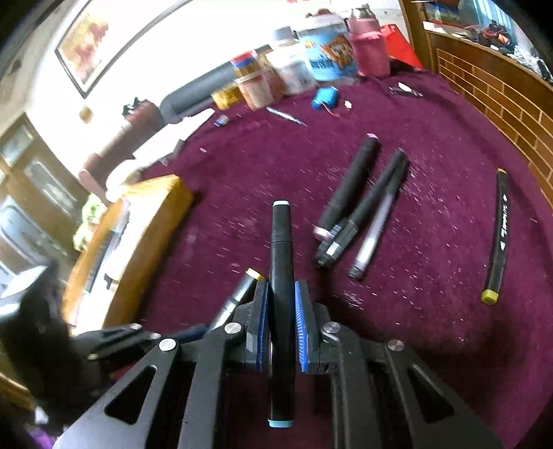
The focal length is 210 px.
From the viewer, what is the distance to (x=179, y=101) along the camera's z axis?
1.293 m

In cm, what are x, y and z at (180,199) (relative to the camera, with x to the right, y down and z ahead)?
(-13.3, -4.6, 26.4)

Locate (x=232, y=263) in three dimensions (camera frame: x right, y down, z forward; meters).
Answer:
(-0.043, 0.027, 0.194)

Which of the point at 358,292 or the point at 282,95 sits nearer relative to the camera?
the point at 358,292

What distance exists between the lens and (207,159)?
34.5 centimetres

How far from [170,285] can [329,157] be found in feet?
0.756

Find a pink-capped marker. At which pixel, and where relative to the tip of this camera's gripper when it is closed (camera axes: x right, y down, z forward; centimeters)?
(349, 182), offset (6.4, -8.3, 5.2)

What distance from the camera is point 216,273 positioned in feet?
0.636

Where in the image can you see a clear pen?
(374, 241)

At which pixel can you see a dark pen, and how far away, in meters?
(373,197), 0.165 meters

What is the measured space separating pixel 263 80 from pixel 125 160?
140.9 cm

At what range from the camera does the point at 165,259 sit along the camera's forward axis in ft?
0.768

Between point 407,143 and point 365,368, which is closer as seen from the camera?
point 365,368

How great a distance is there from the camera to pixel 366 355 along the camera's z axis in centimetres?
6.3

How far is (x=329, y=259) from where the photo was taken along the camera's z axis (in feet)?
0.506

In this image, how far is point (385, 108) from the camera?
9.86 inches

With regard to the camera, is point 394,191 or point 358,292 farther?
point 394,191

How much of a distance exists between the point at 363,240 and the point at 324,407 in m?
0.126

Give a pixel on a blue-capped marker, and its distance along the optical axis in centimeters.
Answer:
(282, 276), 11.7 centimeters

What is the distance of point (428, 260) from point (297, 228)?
0.375 ft

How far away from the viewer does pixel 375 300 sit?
0.426 feet
